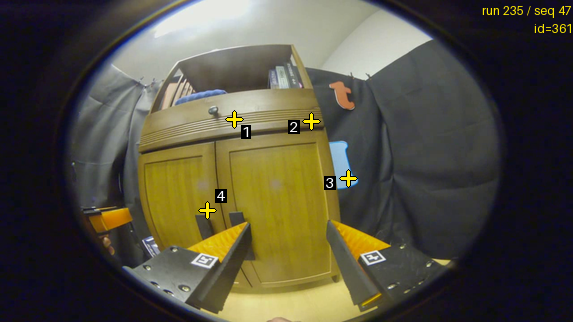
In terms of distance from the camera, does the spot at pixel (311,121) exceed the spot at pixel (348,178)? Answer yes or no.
no
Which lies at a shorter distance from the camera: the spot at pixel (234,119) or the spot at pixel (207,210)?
spot at pixel (207,210)
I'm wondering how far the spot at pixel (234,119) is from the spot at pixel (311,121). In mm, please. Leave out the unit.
203
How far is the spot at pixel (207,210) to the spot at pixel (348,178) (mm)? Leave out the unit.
737
